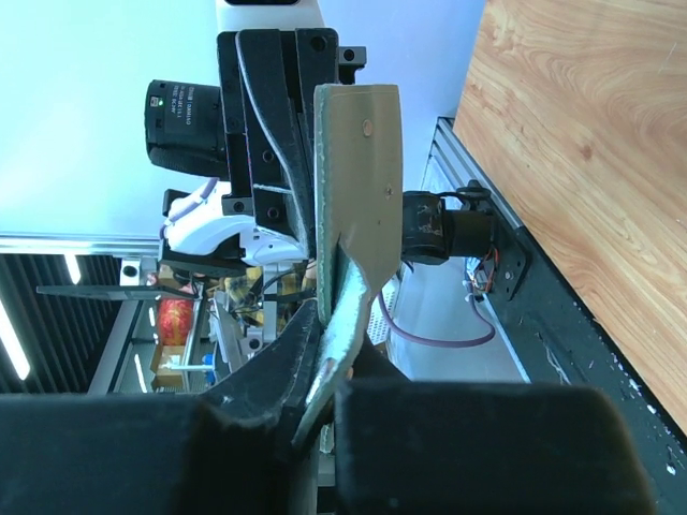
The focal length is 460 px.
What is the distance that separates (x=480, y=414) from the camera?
1.31 inches

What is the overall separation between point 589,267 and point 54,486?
0.47 metres

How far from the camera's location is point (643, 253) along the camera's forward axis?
0.37m

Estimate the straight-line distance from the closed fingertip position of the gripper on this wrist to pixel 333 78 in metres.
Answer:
0.13

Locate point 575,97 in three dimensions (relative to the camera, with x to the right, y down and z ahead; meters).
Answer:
(0.233, -0.161, 0.455)

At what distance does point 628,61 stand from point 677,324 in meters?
0.22

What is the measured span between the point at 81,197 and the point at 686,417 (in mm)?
930

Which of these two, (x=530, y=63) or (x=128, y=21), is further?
(x=128, y=21)

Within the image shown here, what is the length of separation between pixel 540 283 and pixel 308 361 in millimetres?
467

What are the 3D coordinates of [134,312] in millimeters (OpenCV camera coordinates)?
(-2003, 530, 4440)

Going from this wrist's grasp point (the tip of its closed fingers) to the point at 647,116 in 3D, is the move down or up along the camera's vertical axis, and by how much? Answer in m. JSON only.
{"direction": "up", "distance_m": 0.131}

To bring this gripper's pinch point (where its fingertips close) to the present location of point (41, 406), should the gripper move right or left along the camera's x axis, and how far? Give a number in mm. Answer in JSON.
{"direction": "left", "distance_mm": 19}

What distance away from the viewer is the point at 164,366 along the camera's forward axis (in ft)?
14.26

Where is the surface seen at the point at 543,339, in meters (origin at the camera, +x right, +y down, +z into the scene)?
(0.217, 0.089, 0.495)

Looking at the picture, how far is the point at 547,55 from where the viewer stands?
50.5 cm

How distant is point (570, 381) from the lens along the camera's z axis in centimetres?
44.7

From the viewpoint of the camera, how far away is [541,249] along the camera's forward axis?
0.52m

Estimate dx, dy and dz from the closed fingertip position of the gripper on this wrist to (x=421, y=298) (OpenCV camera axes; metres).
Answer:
(0.159, 0.065, 0.763)

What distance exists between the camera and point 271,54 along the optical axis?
8.84 inches

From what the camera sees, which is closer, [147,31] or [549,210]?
[549,210]

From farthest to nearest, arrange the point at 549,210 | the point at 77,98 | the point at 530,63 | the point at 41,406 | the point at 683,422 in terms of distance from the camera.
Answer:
the point at 77,98 → the point at 530,63 → the point at 549,210 → the point at 683,422 → the point at 41,406

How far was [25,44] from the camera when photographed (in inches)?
27.06

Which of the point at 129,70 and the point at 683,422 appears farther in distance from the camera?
the point at 129,70

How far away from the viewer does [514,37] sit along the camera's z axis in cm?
57.7

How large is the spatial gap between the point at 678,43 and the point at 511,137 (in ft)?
0.81

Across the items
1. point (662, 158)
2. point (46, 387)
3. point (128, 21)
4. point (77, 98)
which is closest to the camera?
point (662, 158)

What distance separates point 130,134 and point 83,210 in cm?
19.5
